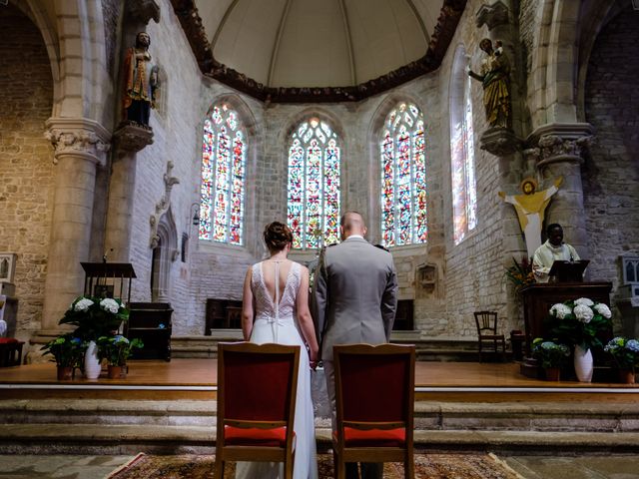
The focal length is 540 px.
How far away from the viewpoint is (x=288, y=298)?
3.18 meters

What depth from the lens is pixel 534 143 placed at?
30.9 feet

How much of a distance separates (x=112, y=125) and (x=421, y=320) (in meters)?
9.48

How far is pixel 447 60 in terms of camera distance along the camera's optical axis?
14.9m

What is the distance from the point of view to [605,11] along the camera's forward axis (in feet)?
30.9

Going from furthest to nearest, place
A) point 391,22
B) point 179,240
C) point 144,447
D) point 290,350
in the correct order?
point 391,22, point 179,240, point 144,447, point 290,350

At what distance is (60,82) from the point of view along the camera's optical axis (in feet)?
29.7

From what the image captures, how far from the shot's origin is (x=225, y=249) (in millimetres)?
16219

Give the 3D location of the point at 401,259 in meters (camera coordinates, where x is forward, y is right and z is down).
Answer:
(15.95, 2.45, 0.61)

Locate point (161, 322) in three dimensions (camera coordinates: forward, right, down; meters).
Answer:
(8.53, -2.52, 1.33)

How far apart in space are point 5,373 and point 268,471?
4558mm

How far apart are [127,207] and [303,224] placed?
29.0 feet

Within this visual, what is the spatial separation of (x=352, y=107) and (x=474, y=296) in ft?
28.6

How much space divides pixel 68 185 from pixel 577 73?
8897 mm

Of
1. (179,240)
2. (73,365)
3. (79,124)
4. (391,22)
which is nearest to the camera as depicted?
(73,365)

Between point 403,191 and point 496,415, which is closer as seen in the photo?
point 496,415

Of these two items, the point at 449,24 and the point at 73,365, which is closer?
the point at 73,365

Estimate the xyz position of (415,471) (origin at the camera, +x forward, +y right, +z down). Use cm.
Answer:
(352, 63, 153)

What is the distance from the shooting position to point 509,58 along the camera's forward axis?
32.6 ft

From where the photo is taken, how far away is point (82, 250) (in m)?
8.67

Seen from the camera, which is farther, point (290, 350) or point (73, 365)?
point (73, 365)

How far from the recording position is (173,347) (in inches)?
388

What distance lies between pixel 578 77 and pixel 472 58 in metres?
3.44
